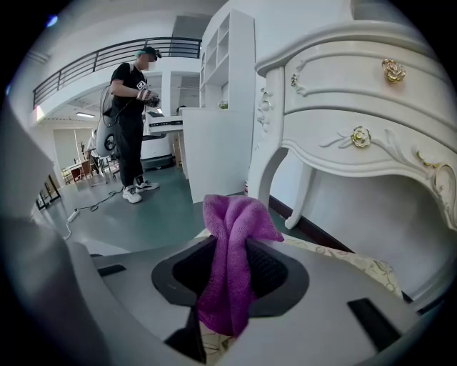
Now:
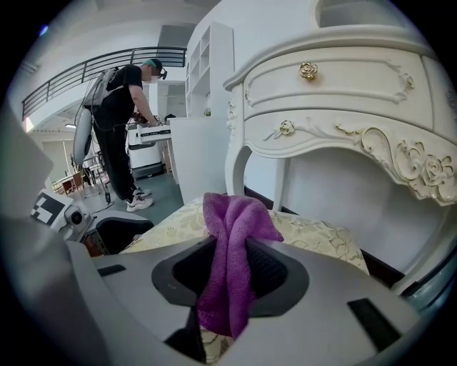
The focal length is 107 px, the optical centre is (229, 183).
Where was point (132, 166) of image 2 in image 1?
[141, 157]
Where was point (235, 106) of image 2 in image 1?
[272, 94]
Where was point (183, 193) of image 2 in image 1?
[192, 189]
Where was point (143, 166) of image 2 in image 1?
[153, 157]
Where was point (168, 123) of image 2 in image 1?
[181, 113]
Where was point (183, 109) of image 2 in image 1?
[196, 101]
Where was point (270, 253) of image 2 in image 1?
on the gripper
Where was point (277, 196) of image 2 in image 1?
[298, 205]
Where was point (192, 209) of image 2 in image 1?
hidden
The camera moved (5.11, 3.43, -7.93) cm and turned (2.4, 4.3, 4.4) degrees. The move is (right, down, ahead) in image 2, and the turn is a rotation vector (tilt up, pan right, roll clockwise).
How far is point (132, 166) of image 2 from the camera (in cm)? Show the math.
Same point in image 1: (141, 157)
Lens distortion: too large to triangulate
Estimated depth ≈ 168.4 cm
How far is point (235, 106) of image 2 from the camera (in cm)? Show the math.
Same point in image 1: (272, 94)
Lens distortion: too large to triangulate
Estimated depth ≈ 29.9 cm
